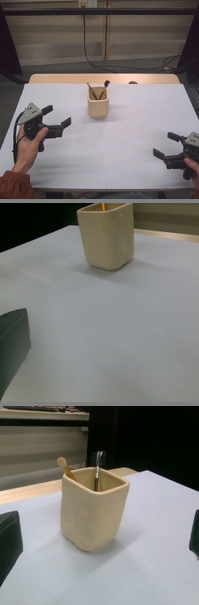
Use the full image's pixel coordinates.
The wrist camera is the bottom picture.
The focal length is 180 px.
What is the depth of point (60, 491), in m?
0.45
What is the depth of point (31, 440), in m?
1.47
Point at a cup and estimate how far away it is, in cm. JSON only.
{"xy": [93, 513], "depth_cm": 24.2}
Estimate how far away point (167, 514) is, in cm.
42.4
